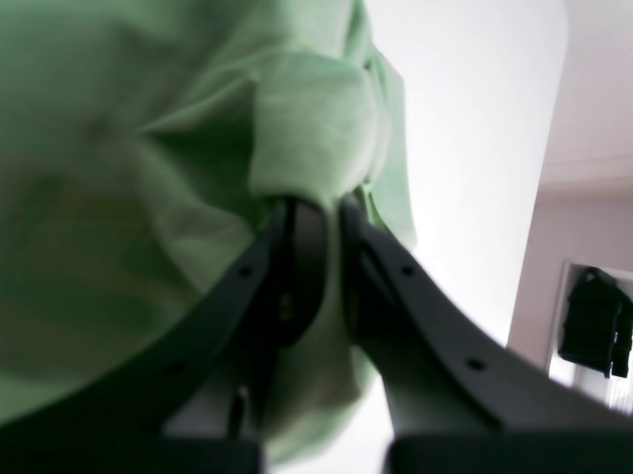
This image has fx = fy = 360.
Could you work out the distance between the spot at pixel (291, 415) and the spot at pixel (573, 314), in m? Return JSON. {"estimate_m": 1.62}
Which one is closer to the lens, the spot at pixel (291, 415) or the spot at pixel (603, 354), in this image? Return JSON. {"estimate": "spot at pixel (291, 415)"}
Measure the straight-line distance from the spot at pixel (309, 249) to the spot at pixel (603, 354). (Unit: m) Return JSON. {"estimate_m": 1.61}
Please estimate how far the spot at pixel (626, 257) lies from the spot at pixel (293, 363). (Unit: m) Return JSON. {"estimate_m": 1.74}
Judge whether the spot at pixel (573, 314) lies more than 0.8m away from the camera. Return JSON. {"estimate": true}
Depth check: is the spot at pixel (309, 249) in front of the spot at pixel (564, 300) from the camera's point of view? Return JSON. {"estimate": true}
Find the depth of the spot at pixel (626, 257). (Unit: m) Return JSON. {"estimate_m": 1.35}
Tell me the distance from the viewpoint to the spot at pixel (293, 363). (Unit: m) Return JSON. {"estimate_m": 0.10}
